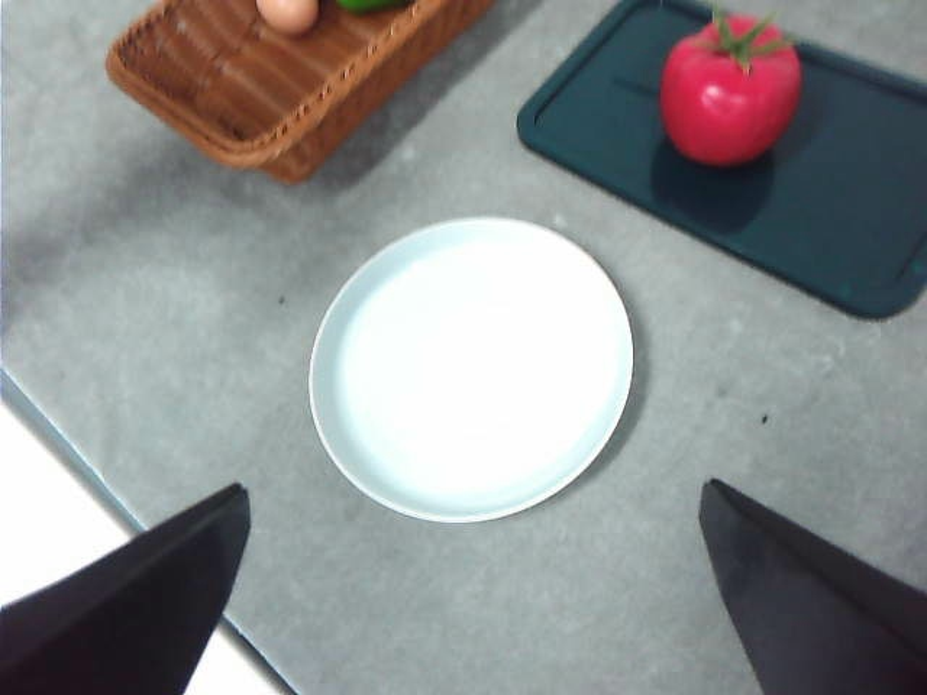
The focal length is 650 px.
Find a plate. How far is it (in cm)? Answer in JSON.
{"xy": [471, 367], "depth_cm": 38.4}
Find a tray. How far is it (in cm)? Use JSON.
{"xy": [840, 188], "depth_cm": 38.9}
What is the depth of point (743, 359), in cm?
36.0
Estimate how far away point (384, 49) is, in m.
0.427
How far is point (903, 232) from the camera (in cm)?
37.0
